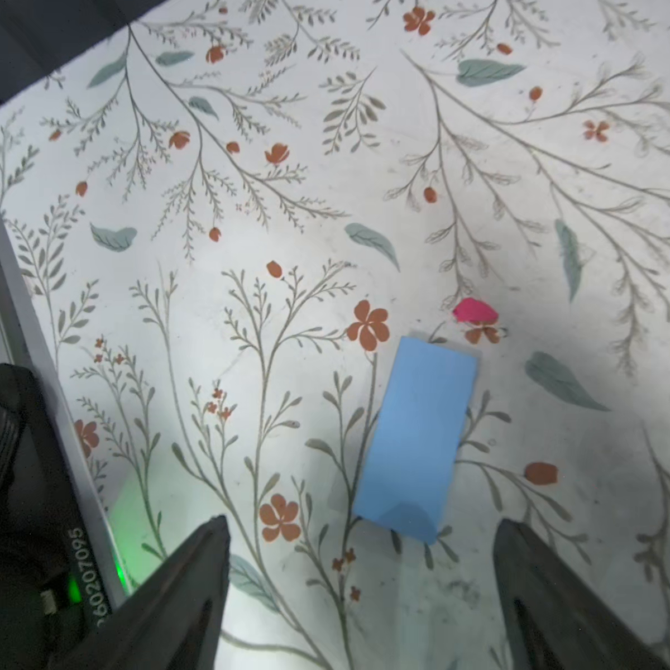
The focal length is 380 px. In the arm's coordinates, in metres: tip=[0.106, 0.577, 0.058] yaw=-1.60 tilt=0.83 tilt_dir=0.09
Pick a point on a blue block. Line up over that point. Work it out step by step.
Blue block: at (407, 473)
Where the gripper would land: (379, 529)
Gap right in the picture ≈ 0.010 m
Gap up in the picture ≈ 0.016 m
Picture right, in the arm's axes = (cos(yaw), sin(yaw)) = (cos(-1.60), sin(-1.60)) = (-0.029, -1.000)
Picture up, in the arm's axes = (-sin(yaw), cos(yaw)) = (1.000, -0.029)
Move = gap right × picture right + gap up × picture up = 0.010 × (-0.029, -1.000) + 0.016 × (1.000, -0.029) = (0.016, -0.010) m
New position = tip + move = (0.106, 0.577) + (0.016, -0.010) = (0.122, 0.567) m
Distance to move = √(0.016² + (-0.010)²) = 0.019 m
Lined up before moving (within 0.02 m)? 0.019 < 0.02, so yes
